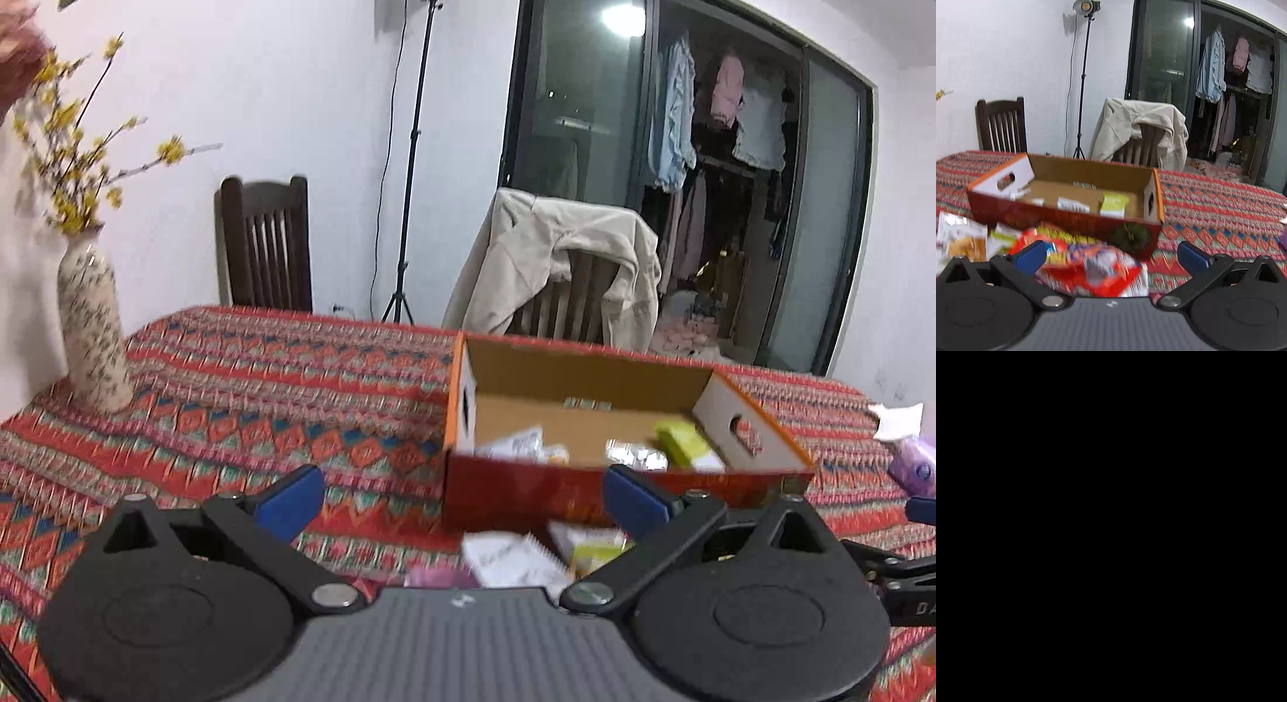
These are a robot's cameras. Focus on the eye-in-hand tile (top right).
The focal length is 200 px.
Input: Guess how far the spot at pixel column 1231, row 81 is from the lens. Give it in centimetres.
Output: 237.9 cm
Input: Estimate the camera's range to the red patterned cloth-covered bench at column 1207, row 205. Give it in centimetres.
Output: 45.8 cm
Input: From this vantage point, how far off is the red crinkly snack packet at column 1101, row 272? Give it in centimetres.
Output: 18.4 cm
Input: Let me know how far beyond the open cardboard box at column 1069, row 213 the spot at pixel column 1042, row 116 sits along the viewing direction. Give it in centimetres.
Output: 118.2 cm
Input: Distance between the spot at pixel column 1111, row 254 and the open cardboard box at column 1069, row 213 please
Give it in centimetres.
Output: 8.3 cm
Input: Looking at this photo, is the spot at pixel column 1184, row 127 or the spot at pixel column 1111, row 254 farther from where the picture was taken?
Output: The spot at pixel column 1184, row 127
